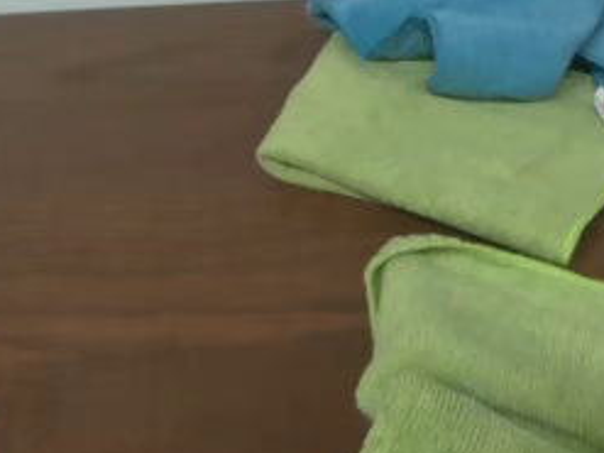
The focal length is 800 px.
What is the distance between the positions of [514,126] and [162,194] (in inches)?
7.56

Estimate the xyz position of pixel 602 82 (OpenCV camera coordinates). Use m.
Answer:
(0.180, -0.086, 0.458)

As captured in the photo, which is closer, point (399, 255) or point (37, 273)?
point (399, 255)

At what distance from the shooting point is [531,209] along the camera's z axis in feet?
1.183

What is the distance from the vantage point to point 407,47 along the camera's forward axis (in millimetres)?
475

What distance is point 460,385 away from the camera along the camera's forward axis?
27.6 cm

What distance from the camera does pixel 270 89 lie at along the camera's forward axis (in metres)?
0.493

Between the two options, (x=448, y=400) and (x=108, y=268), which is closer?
(x=448, y=400)

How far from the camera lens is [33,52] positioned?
548mm

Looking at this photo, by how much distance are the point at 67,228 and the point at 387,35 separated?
21.9cm

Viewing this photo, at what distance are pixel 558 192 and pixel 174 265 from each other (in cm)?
18.4

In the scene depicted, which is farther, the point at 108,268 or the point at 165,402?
the point at 108,268

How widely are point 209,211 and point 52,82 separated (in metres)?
0.182

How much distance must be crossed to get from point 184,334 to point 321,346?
0.058 meters

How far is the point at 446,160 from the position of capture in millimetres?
392

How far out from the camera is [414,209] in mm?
377

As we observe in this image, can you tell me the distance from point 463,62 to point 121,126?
20.2cm

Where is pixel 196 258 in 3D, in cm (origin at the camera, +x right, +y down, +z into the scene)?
(-4.8, 1.4, 37.5)

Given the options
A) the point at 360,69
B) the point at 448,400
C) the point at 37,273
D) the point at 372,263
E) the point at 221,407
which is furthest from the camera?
the point at 360,69

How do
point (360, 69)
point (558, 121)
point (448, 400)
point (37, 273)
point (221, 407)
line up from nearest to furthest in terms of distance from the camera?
1. point (448, 400)
2. point (221, 407)
3. point (37, 273)
4. point (558, 121)
5. point (360, 69)

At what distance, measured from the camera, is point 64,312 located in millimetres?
353

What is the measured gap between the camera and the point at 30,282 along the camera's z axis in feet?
1.208

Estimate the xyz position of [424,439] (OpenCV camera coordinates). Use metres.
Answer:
(0.038, 0.066, 0.251)
